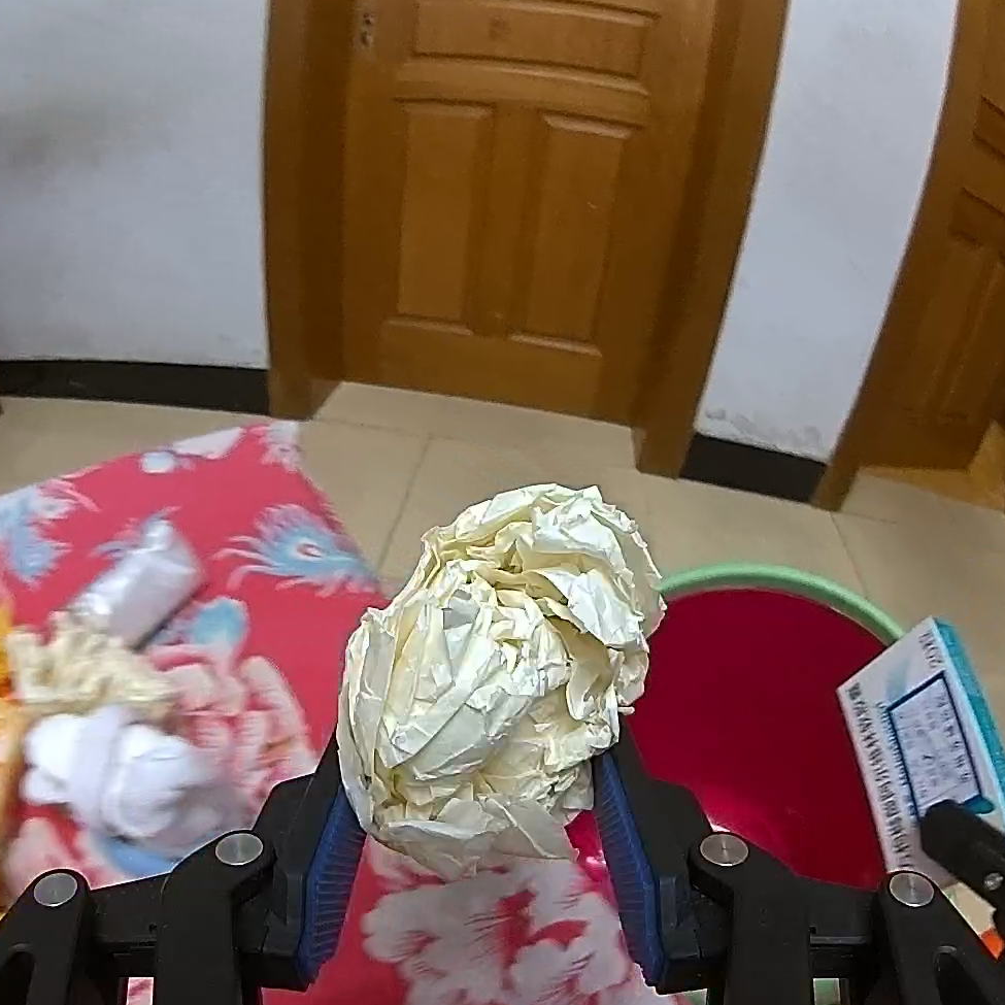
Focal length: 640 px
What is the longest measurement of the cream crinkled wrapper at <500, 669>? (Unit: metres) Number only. 0.070
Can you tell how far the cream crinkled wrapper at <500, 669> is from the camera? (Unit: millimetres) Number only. 94
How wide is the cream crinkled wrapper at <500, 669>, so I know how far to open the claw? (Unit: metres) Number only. 0.046
